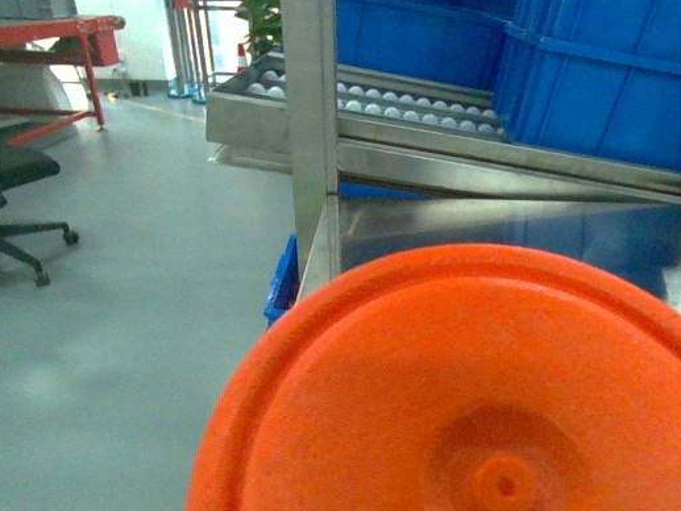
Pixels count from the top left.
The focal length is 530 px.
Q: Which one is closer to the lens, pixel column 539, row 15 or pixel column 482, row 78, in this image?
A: pixel column 539, row 15
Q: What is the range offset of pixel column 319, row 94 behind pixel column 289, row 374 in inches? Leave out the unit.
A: 24.8
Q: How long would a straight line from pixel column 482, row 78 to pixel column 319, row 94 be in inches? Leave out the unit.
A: 26.6
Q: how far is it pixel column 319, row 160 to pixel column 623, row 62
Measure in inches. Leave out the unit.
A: 18.4
